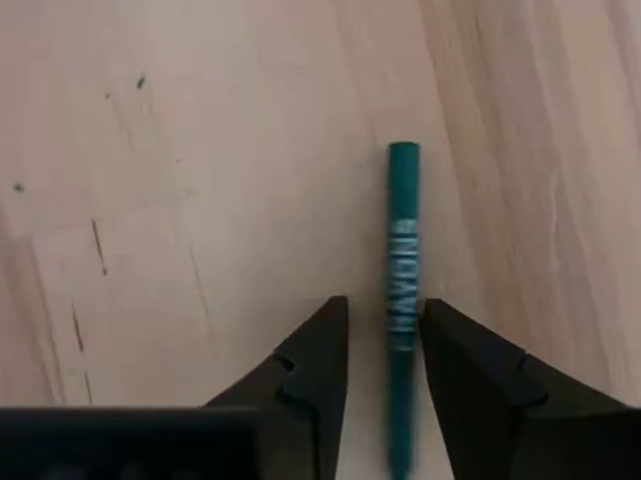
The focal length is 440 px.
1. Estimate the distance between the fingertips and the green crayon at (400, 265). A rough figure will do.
around 2 centimeters
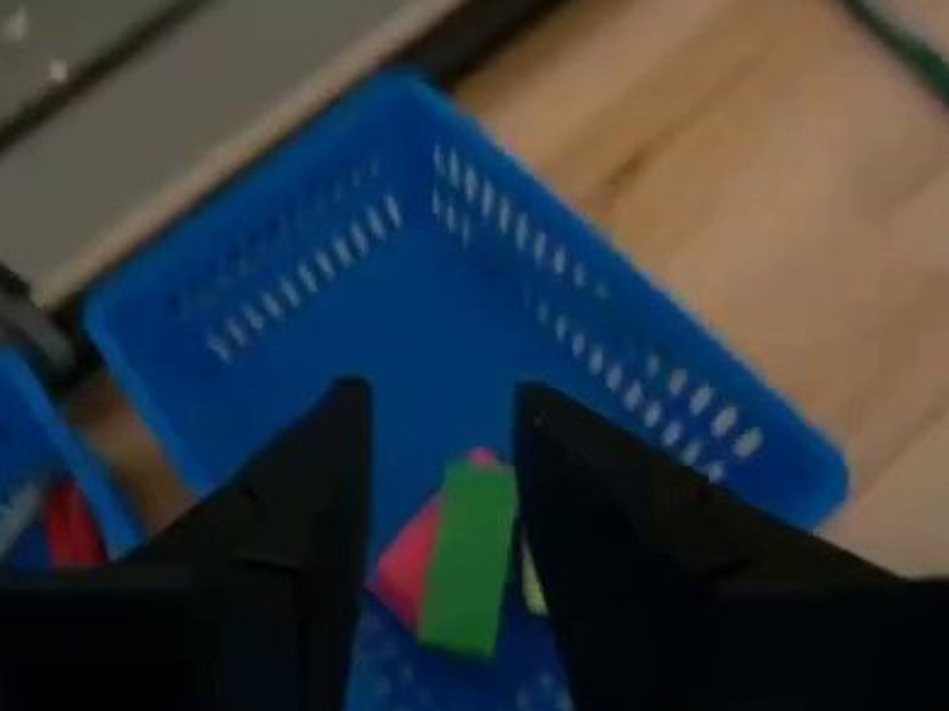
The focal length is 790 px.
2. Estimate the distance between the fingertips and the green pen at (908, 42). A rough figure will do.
around 25 centimeters
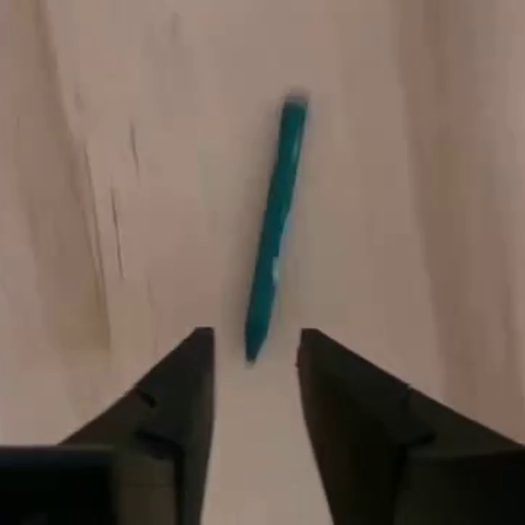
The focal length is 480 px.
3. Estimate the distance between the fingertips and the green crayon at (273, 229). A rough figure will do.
around 6 centimeters
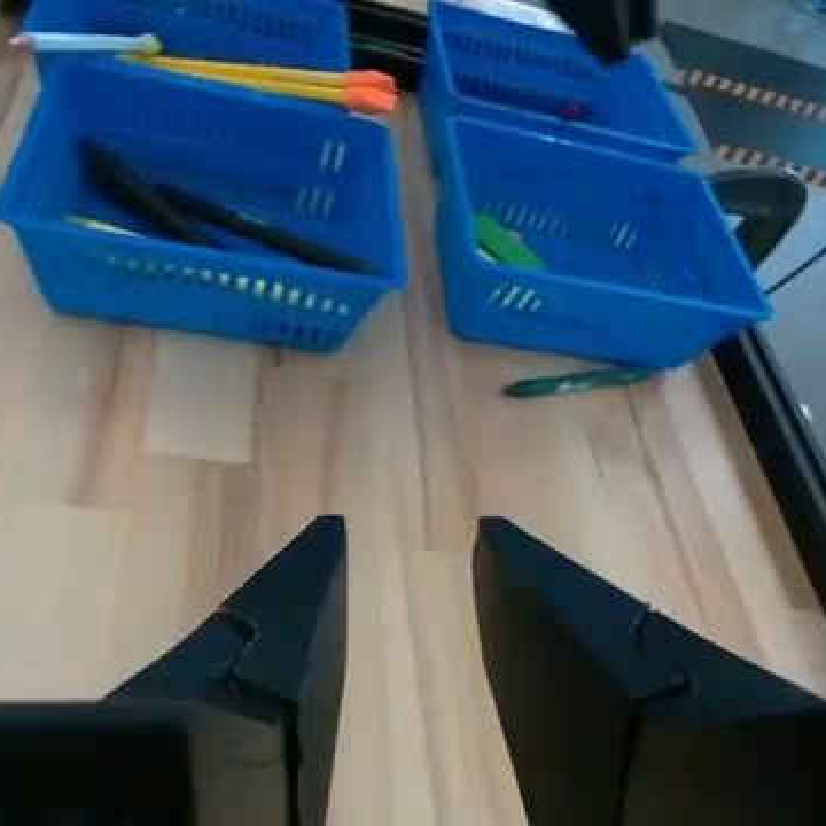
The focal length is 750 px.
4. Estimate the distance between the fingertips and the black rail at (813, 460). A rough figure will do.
around 32 centimeters
